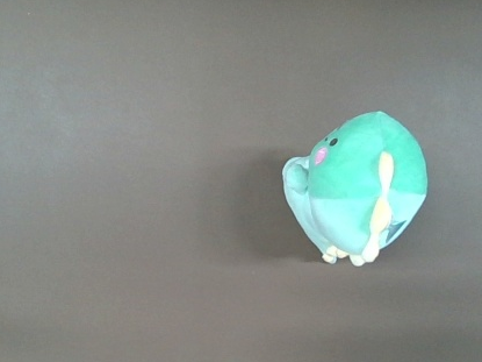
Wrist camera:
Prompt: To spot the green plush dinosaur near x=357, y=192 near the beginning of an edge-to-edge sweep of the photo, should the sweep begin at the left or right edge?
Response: Right.

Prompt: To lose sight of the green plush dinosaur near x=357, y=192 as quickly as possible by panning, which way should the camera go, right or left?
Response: Left.

